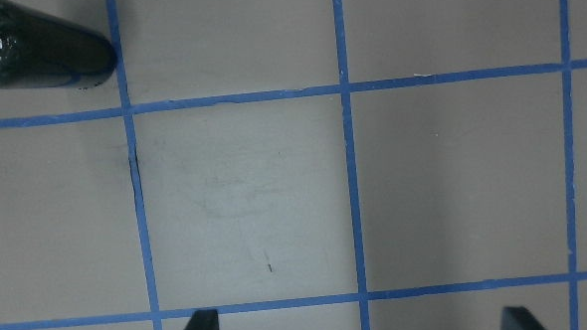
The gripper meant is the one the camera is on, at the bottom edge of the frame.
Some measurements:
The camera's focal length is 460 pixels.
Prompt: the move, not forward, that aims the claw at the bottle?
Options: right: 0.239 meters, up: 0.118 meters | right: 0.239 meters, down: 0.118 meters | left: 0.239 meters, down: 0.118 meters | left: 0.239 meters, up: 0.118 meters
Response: left: 0.239 meters, up: 0.118 meters

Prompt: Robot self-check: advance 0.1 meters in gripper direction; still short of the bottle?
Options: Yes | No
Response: Yes

